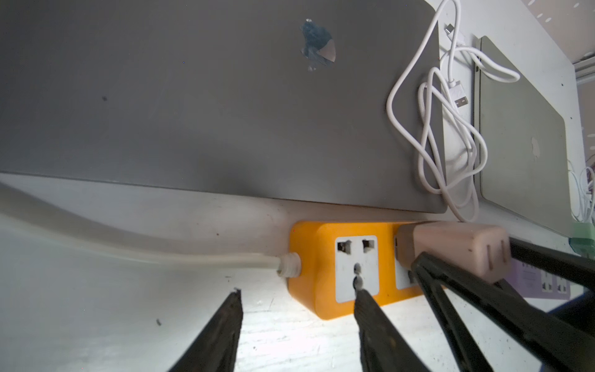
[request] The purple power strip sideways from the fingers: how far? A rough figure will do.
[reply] 26 cm to the right
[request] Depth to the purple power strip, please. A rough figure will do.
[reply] about 23 cm
